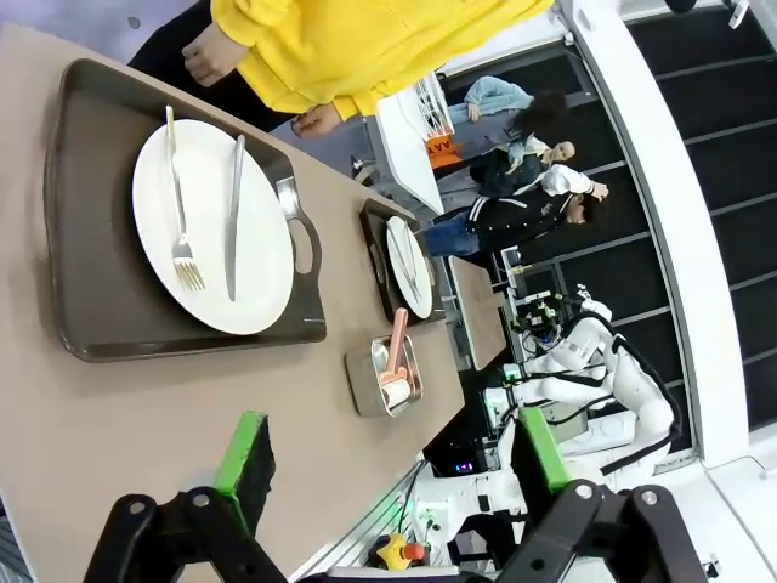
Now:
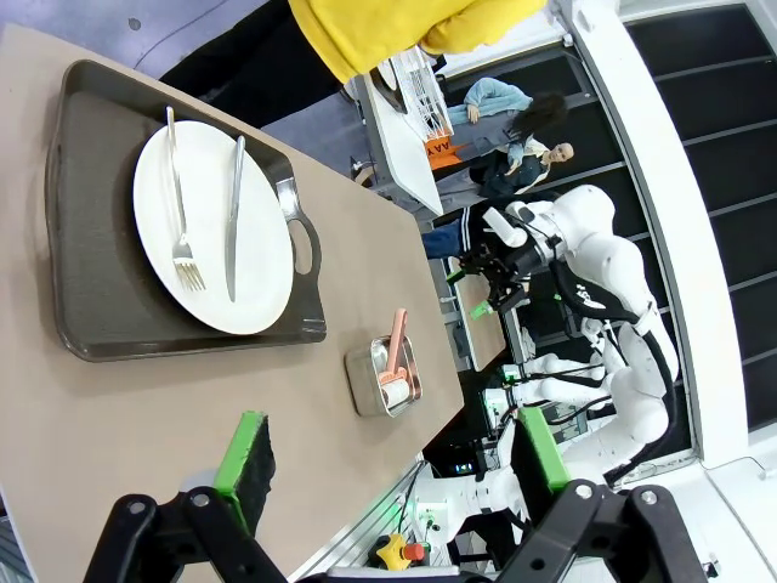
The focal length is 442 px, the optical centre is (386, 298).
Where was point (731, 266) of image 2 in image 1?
[732, 265]
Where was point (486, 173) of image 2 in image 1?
[486, 172]
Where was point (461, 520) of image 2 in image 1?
[462, 519]
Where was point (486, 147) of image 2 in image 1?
[486, 146]
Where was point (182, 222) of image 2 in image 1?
[182, 222]
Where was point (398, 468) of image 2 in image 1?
[399, 467]
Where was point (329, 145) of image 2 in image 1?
[330, 143]
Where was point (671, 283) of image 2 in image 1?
[672, 282]
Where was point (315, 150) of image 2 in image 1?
[315, 148]
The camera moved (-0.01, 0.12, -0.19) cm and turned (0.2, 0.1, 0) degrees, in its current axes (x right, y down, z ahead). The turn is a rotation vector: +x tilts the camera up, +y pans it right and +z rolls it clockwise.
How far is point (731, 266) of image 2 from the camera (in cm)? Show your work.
In image 1: (732, 265)
Lens distortion: too large to triangulate
Estimated depth ≈ 329.6 cm
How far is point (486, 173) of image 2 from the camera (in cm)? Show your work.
In image 1: (486, 172)
Lens distortion: small
Corrected for the turn = (486, 172) rotated by (-0.2, -0.1, 0) degrees = (485, 174)
Disparity in x = 485 - 486 = -1 px, too small to triangulate
Estimated depth ≈ 340.8 cm
